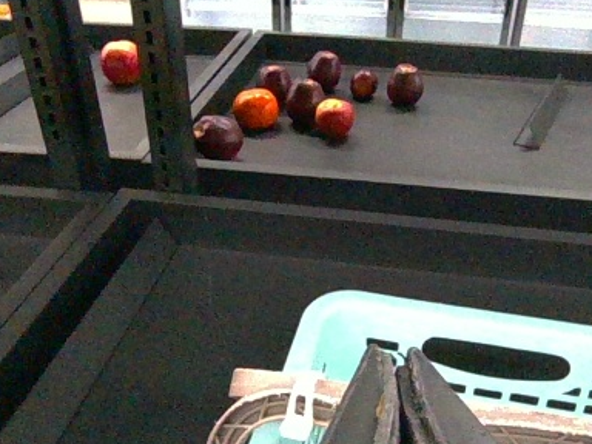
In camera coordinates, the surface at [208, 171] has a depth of 92.4 cm.
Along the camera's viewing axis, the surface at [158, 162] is 84.8 cm out.
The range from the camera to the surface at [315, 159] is 111.5 cm.
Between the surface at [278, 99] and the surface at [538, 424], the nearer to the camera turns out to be the surface at [538, 424].
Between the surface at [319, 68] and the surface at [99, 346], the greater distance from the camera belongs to the surface at [319, 68].
